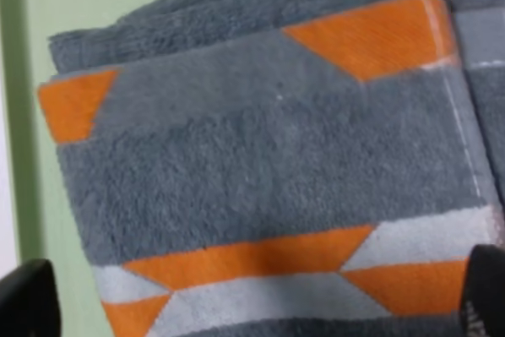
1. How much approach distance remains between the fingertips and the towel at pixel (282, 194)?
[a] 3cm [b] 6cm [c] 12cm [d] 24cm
[b] 6cm
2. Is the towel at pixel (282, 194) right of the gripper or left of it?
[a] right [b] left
[a] right
